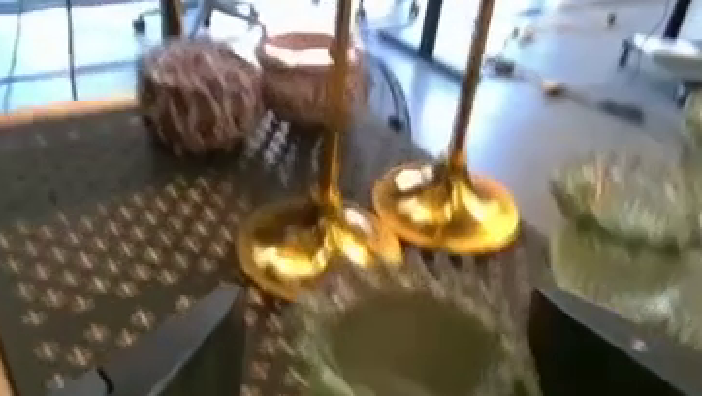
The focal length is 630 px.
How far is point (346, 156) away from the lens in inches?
12.85

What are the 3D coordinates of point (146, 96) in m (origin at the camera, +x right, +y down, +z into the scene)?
(-0.099, -0.049, 0.303)

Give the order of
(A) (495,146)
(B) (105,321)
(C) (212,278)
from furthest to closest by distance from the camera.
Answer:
1. (A) (495,146)
2. (C) (212,278)
3. (B) (105,321)

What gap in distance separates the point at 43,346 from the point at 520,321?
0.551 feet

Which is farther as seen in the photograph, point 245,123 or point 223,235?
point 245,123

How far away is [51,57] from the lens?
286.6 centimetres

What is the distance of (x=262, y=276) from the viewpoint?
0.773ft

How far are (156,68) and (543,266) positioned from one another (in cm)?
20.0

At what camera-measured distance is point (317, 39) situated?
1.162 ft

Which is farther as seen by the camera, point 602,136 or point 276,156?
point 602,136

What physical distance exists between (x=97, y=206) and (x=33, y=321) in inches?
2.71

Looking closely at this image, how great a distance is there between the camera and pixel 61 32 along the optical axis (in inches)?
123.32

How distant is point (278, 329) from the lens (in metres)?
0.220

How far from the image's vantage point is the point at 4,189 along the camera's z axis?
272 millimetres

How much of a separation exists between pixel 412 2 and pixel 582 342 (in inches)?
153.21

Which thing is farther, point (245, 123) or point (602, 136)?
point (602, 136)

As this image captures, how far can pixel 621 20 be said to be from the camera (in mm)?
4211

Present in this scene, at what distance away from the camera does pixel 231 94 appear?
30.4 cm

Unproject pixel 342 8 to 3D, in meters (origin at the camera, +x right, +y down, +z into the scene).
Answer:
(-0.003, -0.062, 0.207)

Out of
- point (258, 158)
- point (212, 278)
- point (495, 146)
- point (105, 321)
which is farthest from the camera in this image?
point (495, 146)

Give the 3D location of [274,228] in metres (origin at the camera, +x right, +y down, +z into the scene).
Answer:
(-0.032, 0.013, 0.260)

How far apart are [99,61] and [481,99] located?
1767 millimetres

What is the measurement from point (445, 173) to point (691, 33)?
160.34 inches
